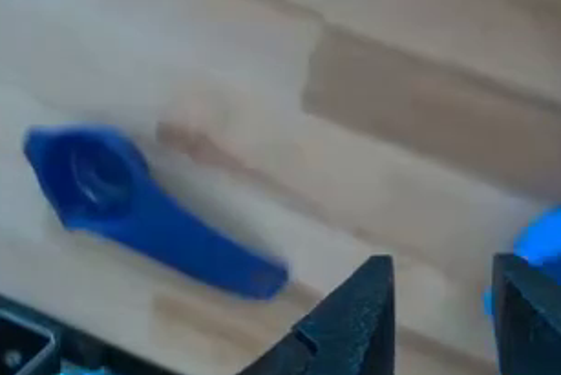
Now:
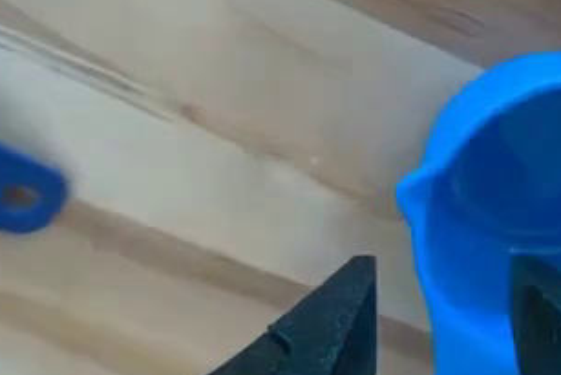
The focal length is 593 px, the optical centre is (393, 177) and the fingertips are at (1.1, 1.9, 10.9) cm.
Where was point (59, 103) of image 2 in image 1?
[285, 226]
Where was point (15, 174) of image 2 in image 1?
[260, 267]
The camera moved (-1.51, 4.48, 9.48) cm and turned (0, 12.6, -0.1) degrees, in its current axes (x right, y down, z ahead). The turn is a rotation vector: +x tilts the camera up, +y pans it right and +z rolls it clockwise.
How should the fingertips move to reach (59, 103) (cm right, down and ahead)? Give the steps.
Same point in image 1: (285, 226)
Lens distortion: small
Without the rotation = (285, 226) rotated by (0, -12.6, 0.1) degrees = (142, 229)
Shift in y = 229 - 103 = 126 px
Pixels from centre = 229 - 177 = 52 px
Depth = (focal length * move down - pixels from centre * move ahead) / shift = (593 * 4.48 - 52 * 9.48) / 126 = (2656.64 - 492.96) / 126 = 2163.68 / 126 = 17.2 cm
Right of the camera = (x - centre x) * depth / focal length = (59 - 393) * 17.2 / 593 = -9.7 cm
Down from the camera = (y - centre y) * depth / focal length = (103 - 177) * 17.2 / 593 = -2.1 cm
Offset = (right, down, depth) - fingertips = (-9.7, -2.1, 17.2) - (1.1, 1.9, 10.9) = (-10.8, -4.0, 6.3) cm
Is that point where the fingertips would close? no
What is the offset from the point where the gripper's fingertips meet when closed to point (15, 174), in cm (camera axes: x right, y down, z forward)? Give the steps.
Same point in image 1: (260, 267)
Lens distortion: small
Without the rotation = (260, 267) rotated by (0, -12.6, 0.1) degrees = (113, 274)
Shift in y = 274 - 174 = 100 px
Pixels from centre = 274 - 177 = 97 px
Depth = (focal length * move down - pixels from centre * move ahead) / shift = (593 * 4.48 - 97 * 9.48) / 100 = (2656.64 - 919.56) / 100 = 1737.08 / 100 = 17.4 cm
Right of the camera = (x - centre x) * depth / focal length = (15 - 393) * 17.4 / 593 = -11.1 cm
Down from the camera = (y - centre y) * depth / focal length = (174 - 177) * 17.4 / 593 = -0.1 cm
Offset = (right, down, depth) - fingertips = (-11.1, -0.1, 17.4) - (1.1, 1.9, 10.9) = (-12.2, -2.0, 6.5) cm
Is that point where the fingertips would close? no
